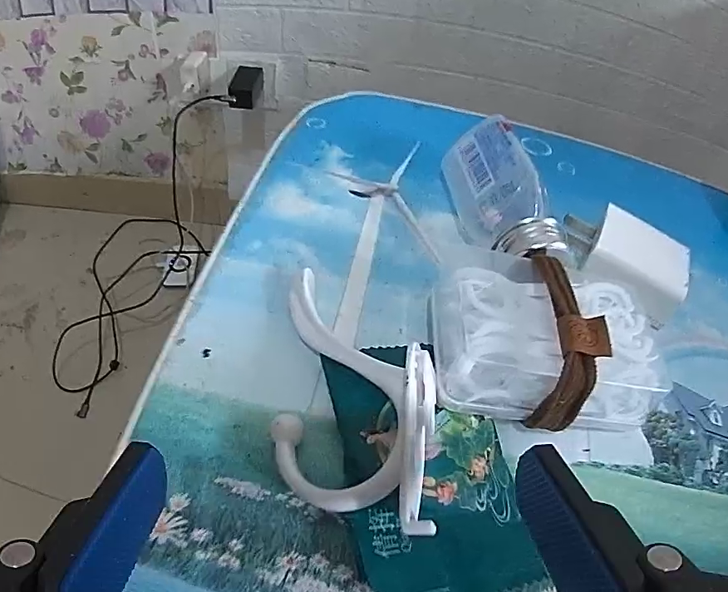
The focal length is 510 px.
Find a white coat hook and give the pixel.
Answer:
(415,429)

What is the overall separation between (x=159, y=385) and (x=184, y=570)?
63 mm

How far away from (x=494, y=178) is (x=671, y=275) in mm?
85

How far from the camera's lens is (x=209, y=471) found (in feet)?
0.462

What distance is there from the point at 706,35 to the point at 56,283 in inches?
47.08

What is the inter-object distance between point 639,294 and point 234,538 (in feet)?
0.570

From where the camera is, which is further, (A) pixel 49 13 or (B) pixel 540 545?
(A) pixel 49 13

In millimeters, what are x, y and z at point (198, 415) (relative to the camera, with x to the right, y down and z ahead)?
(-52, 38, 153)

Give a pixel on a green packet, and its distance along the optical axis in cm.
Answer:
(436,505), 13.4 cm

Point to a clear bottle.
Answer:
(490, 180)

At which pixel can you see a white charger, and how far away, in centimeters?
(640, 259), 18.6 centimeters

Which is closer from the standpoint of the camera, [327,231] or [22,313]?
[327,231]

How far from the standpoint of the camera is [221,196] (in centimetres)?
92.7

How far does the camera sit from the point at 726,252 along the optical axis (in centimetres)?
24.1

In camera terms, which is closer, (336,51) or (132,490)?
(132,490)

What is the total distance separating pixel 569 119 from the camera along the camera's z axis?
0.721 meters

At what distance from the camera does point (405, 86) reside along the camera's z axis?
2.365 ft

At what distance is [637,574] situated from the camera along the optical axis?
0.215 feet

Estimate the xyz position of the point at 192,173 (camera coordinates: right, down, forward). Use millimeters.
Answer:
(-316, -230, 892)

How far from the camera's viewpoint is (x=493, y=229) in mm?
193

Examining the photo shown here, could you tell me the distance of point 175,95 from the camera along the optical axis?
2.499 feet
